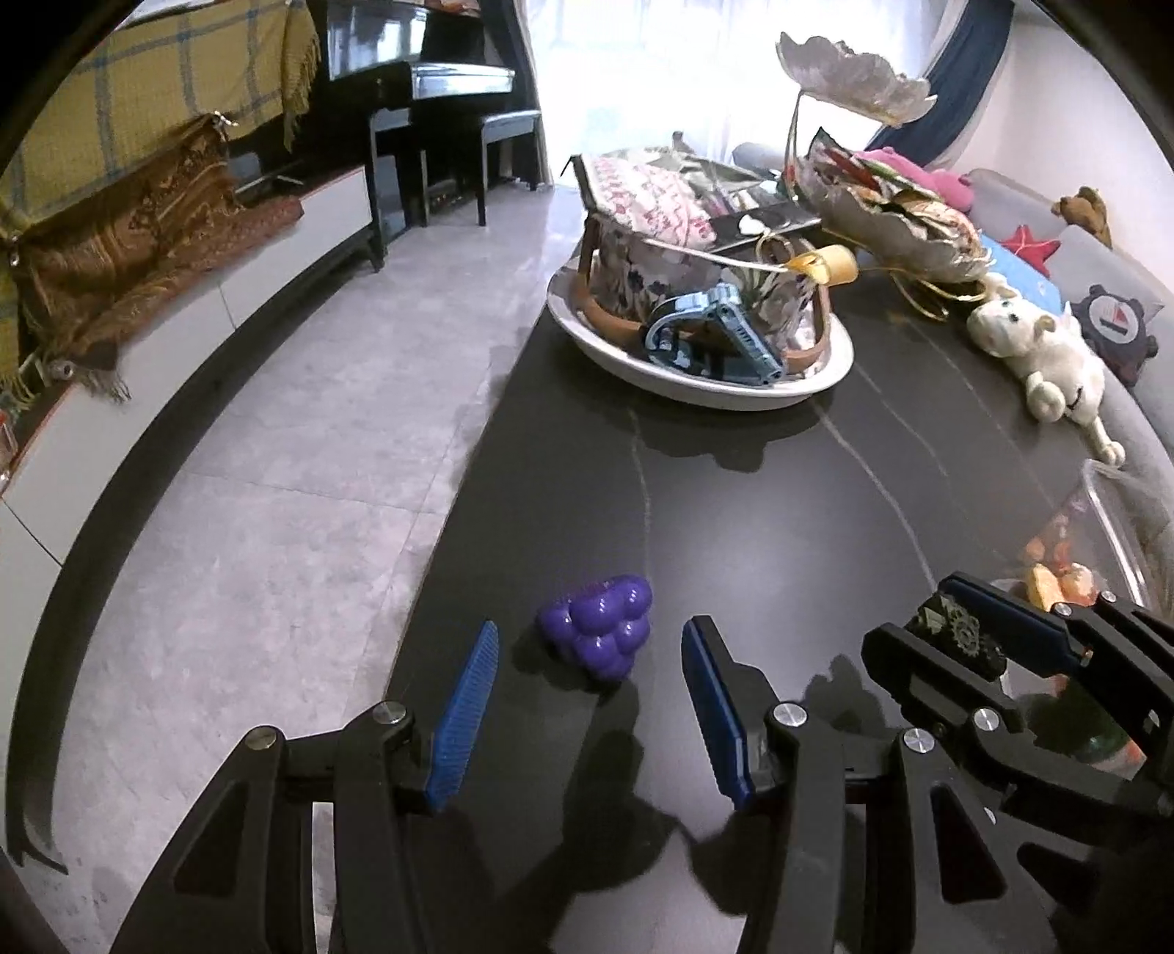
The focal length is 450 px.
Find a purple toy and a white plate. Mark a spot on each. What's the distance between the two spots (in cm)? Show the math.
Purple toy: pixel (596, 627), depth ≈ 13.0 cm
White plate: pixel (703, 392), depth ≈ 22.4 cm
Difference in the image plane ≈ 11.1 cm
Depth difference = 22.4 − 13.0 = 9.4 cm
Straight-line distance = √(difference in the image plane² + depth difference²) = √(11.1² + 9.4²) = 14.5 cm
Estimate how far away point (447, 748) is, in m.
0.073
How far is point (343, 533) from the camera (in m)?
0.662
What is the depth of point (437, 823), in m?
0.115
